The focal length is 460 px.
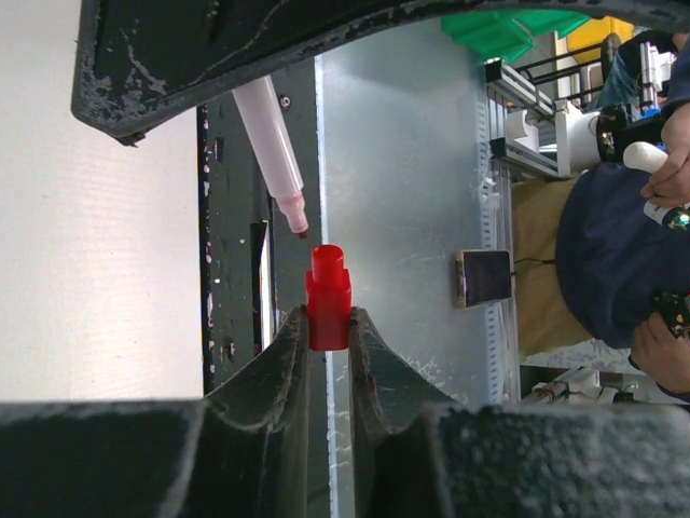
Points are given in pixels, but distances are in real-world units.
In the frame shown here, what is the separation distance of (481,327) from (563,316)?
28.0cm

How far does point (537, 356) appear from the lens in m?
0.907

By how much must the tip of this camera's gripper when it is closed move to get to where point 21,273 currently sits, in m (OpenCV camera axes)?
(-0.174, -0.010, 0.100)

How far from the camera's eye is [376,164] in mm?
498

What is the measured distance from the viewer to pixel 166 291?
1.031 feet

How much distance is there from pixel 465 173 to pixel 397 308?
0.816ft

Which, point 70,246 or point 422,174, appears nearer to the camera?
point 70,246

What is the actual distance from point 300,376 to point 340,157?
382 mm

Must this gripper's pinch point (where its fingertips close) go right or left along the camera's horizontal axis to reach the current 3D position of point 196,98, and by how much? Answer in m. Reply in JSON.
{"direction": "left", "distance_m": 0.027}

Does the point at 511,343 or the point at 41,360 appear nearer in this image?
the point at 41,360

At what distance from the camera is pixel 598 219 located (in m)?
0.805

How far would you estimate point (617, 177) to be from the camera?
0.818 metres

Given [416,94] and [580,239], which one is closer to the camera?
[416,94]

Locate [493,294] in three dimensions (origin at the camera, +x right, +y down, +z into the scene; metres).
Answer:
(0.213, 0.050, 0.671)

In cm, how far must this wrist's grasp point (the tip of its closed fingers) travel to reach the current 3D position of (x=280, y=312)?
24.1

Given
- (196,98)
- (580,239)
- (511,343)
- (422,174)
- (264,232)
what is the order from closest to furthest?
(196,98) < (264,232) < (422,174) < (511,343) < (580,239)

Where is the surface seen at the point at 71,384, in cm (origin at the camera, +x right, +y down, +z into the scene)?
(-16.0, 7.4, 26.6)

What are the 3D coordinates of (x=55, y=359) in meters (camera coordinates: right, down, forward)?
(-0.167, 0.058, 0.261)

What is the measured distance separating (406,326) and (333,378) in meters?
0.131

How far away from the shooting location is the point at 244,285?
361mm

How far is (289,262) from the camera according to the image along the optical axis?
0.395 metres

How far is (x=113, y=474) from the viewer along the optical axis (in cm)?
3.1

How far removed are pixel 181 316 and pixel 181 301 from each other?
11mm

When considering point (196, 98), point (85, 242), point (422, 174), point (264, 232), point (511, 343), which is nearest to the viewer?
point (196, 98)

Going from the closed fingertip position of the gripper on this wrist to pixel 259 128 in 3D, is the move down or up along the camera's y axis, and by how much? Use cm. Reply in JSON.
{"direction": "up", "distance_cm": 4.9}

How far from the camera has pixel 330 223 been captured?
438 mm

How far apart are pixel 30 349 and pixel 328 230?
255 millimetres
